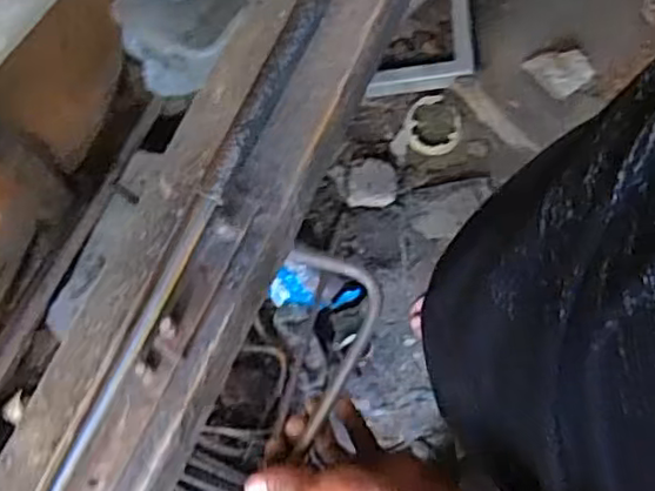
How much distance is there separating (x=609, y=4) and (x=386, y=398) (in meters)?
0.901

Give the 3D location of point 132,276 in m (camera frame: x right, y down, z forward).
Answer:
(-0.143, 0.023, 0.547)

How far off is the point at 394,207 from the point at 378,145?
0.132 meters

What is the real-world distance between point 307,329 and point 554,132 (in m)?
0.606

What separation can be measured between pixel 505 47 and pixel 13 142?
3.003 ft

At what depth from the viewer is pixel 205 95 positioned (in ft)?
1.886

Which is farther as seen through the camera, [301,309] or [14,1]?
[301,309]

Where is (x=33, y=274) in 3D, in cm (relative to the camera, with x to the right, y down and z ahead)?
(-56.9, 5.6, 145.6)

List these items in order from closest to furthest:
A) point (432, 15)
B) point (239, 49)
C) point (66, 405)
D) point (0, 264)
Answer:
1. point (66, 405)
2. point (239, 49)
3. point (0, 264)
4. point (432, 15)

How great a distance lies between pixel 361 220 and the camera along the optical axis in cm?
140.7

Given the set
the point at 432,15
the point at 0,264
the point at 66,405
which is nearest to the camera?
the point at 66,405

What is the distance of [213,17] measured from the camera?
1.507 m

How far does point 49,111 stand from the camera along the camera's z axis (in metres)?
1.341

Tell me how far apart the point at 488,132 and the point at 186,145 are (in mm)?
961

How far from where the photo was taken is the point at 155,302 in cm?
50.5

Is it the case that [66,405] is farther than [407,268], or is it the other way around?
[407,268]

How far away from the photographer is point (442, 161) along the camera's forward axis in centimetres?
142.8

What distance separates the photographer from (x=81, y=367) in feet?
1.756

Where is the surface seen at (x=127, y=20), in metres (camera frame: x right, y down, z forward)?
(-0.378, -0.426, 1.415)

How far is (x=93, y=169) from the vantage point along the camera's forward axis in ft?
4.859

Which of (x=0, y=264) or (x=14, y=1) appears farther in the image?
(x=0, y=264)

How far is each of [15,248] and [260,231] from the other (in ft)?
3.080

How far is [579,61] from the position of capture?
4.584 ft
